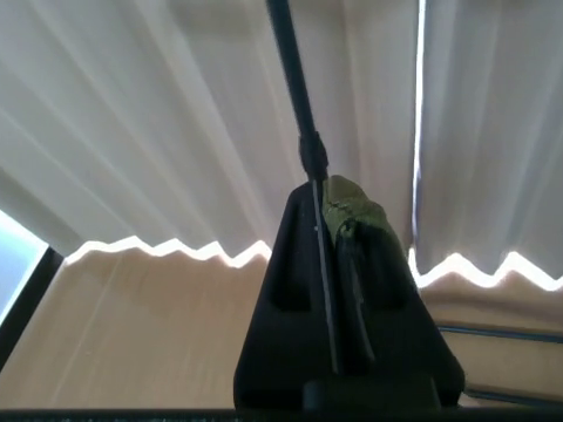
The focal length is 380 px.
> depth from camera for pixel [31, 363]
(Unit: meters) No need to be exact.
I'd say 1.40m.
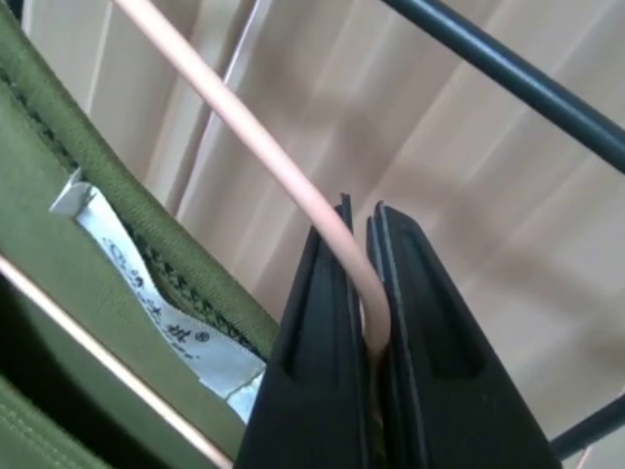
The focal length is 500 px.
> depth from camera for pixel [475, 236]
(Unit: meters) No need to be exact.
I'd say 0.70m.
